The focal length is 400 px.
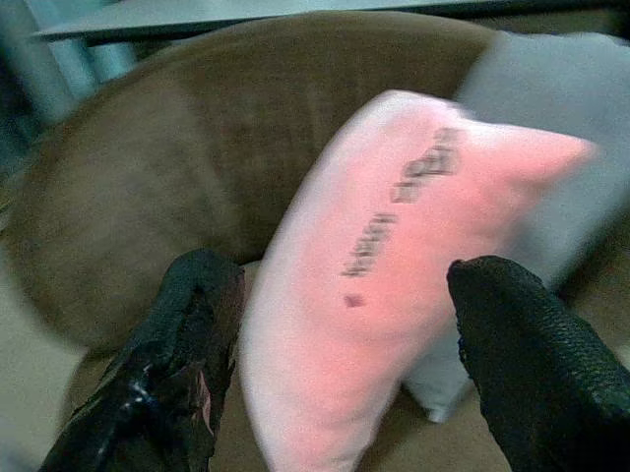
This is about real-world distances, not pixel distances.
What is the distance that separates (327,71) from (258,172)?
195mm

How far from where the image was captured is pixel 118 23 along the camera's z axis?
0.89 m

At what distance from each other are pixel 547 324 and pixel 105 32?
1.00m

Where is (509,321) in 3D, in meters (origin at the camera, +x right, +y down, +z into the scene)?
(0.037, 0.017, 0.076)

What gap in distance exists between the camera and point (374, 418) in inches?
15.13

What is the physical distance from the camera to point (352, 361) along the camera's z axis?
34.6cm

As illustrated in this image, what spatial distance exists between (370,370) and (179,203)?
1.289 ft

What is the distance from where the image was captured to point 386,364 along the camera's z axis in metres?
0.35

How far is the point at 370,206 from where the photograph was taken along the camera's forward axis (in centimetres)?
34.3

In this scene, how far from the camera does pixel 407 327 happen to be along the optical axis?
1.100 ft

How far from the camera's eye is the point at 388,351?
0.34 m

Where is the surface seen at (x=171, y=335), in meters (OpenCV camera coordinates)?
(-0.023, 0.017, 0.065)

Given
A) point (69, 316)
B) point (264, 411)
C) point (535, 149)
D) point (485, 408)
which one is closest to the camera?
point (485, 408)

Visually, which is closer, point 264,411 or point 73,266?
point 264,411

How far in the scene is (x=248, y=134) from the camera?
63.8 centimetres

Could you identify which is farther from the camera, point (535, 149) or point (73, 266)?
point (73, 266)

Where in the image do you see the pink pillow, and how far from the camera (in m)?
(393, 286), 0.328 m

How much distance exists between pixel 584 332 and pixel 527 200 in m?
0.27
